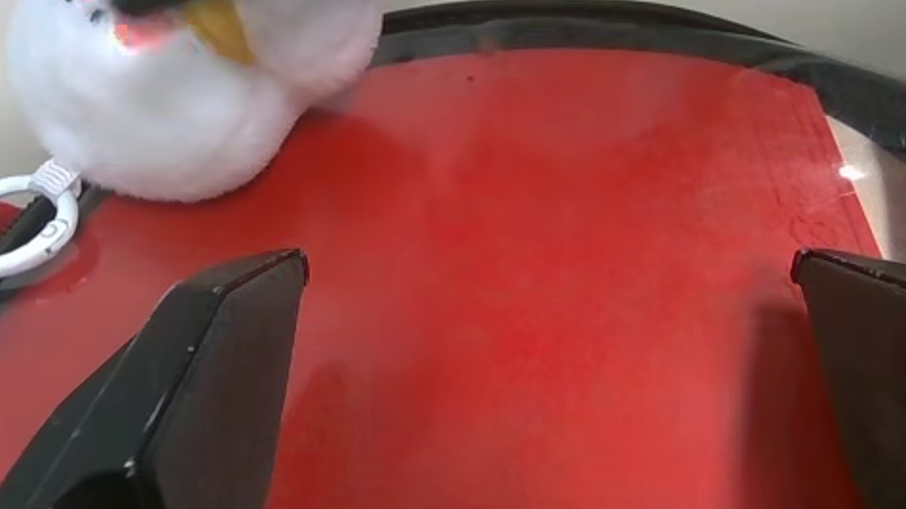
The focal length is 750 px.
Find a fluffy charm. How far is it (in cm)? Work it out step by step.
Position in the image: (169, 107)
Opposite edges: (12, 77), (367, 66)
Apparent size = sqrt((367 - 12)^2 + (77 - 66)^2) = 355 px
Real size ≈ 6.4 cm
Depth = focal length * real size / apparent size = 750 * 6.4 / 355 = 13.5 cm
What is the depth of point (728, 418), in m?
0.10
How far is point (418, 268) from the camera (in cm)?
12.4
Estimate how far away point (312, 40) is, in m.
0.14
